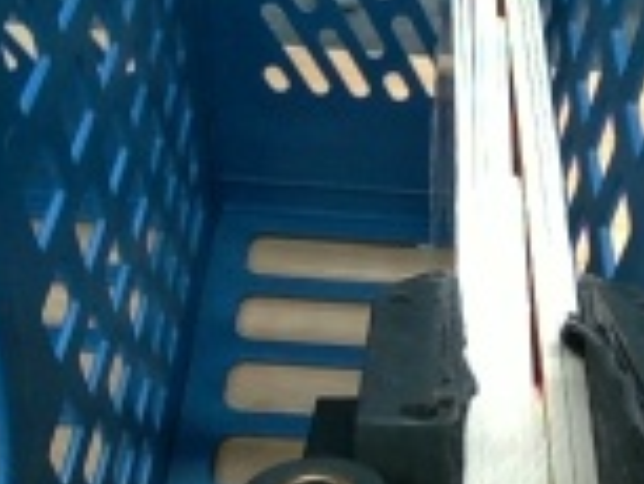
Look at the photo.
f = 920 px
Which is the closer of the two, the spot at pixel (48,10) or the thin flat pack seen at (519,326)?
Answer:
thin flat pack seen at (519,326)
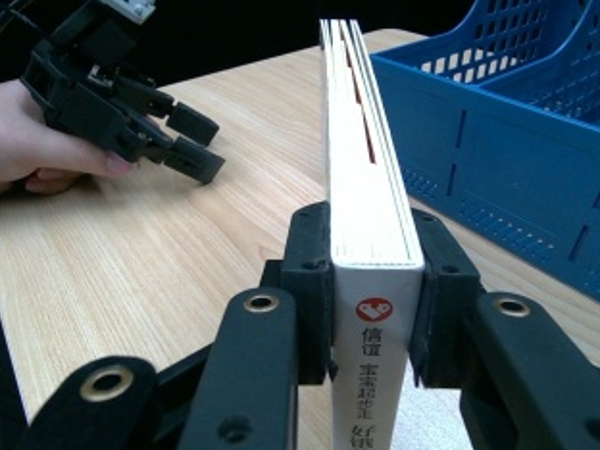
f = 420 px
Which is the closer of the two, the spot at pixel (456,439) or the spot at pixel (381,404)?
Answer:
spot at pixel (381,404)
